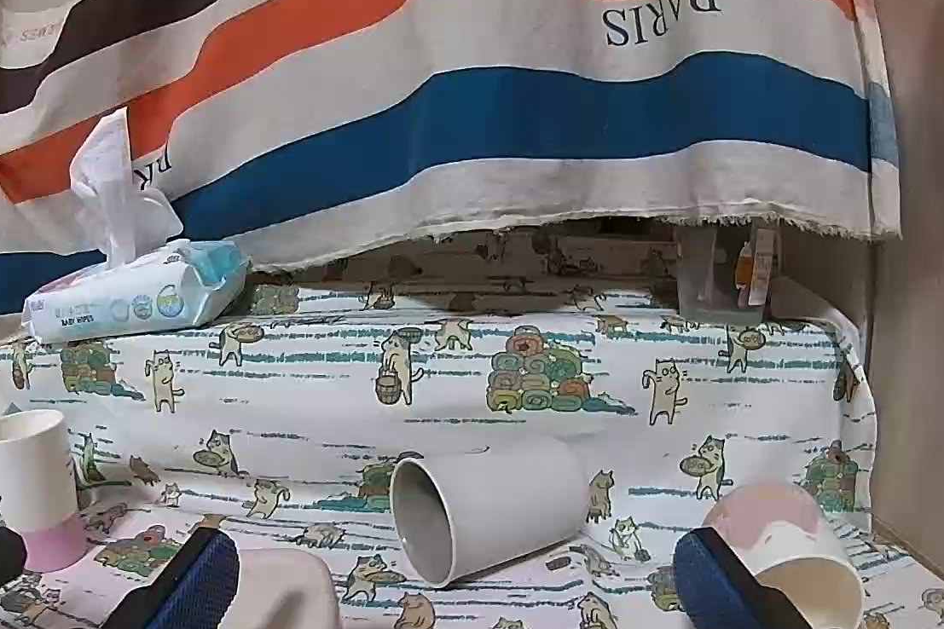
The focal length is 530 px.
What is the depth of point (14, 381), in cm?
39.0
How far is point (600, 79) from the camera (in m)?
0.347
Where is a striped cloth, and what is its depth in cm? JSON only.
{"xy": [370, 25], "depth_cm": 34.0}
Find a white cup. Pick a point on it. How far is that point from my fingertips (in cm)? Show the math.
Where the fingertips would meet: at (462, 523), depth: about 12.9 cm
White cup: at (465, 513), depth: about 28.2 cm
Forward = object depth - fingertip depth = 28.2 - 12.9 = 15.3 cm
Right of the fingertips: about 0.3 cm
Down from the fingertips: about 3.7 cm
Total distance = sqrt(forward^2 + right^2 + down^2) = sqrt(15.3^2 + 0.3^2 + 3.7^2) = 15.7 cm
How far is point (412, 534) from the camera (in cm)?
34.3
